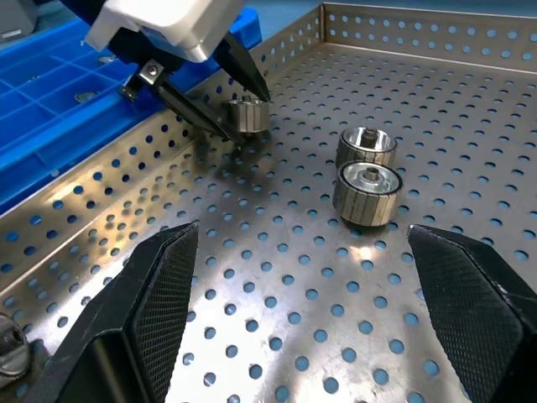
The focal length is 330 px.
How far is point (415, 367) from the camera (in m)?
0.136
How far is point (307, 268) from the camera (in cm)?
17.7
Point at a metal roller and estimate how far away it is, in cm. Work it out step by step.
Pixel: (367, 186)
Edges: (361, 224), (373, 163)
Size in pixels = √((373 − 361)² + (224 − 163)²) = 62 px
Physical size ≈ 3.4 cm
Depth = focal length × physical size ÷ size in pixels = 330 × 3.4 ÷ 62 = 18.1 cm
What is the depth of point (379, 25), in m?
0.318
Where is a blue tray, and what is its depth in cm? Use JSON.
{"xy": [49, 130], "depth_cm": 20.4}
